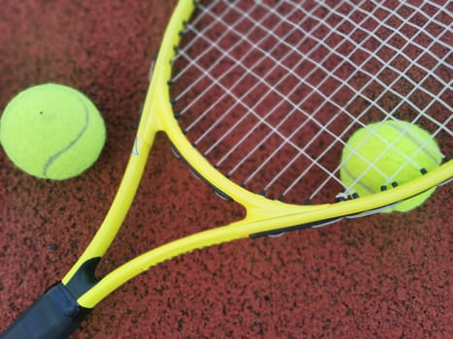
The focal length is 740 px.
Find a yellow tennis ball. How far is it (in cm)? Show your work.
Location: (388, 160)
Edge pixels: (340, 168), (439, 151)
Apparent size = sqrt((439 - 340)^2 + (168 - 151)^2) = 100 px
Physical size: about 6.6 cm
Distance from the camera = focal length * physical size / apparent size = 740 * 6.6 / 100 = 48.8 cm
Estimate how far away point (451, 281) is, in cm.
52.0
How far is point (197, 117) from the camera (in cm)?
56.7
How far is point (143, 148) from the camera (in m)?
0.493
